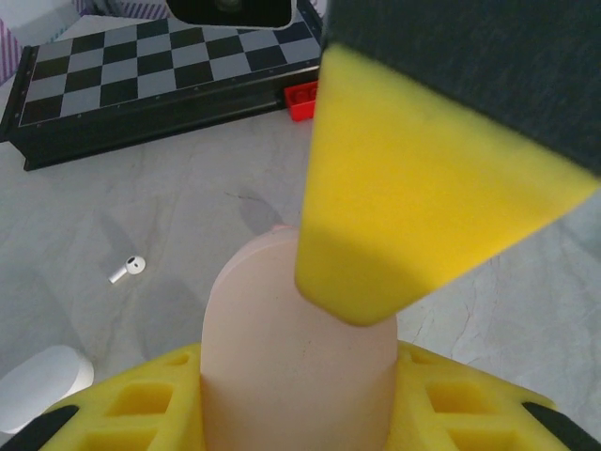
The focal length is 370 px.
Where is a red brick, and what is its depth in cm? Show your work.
Pixel: (302, 99)
Endpoints: (299, 85), (307, 119)
Span in the image = sqrt((307 - 299)^2 + (119 - 85)^2) = 35 px
Physical span: about 3.7 cm
Depth = focal length * physical span / span in the image = 370 * 3.7 / 35 = 39.1 cm
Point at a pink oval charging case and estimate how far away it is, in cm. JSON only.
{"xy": [282, 338], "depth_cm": 7.1}
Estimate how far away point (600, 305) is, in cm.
25.8
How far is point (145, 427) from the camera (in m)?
0.055
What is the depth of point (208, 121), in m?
0.398
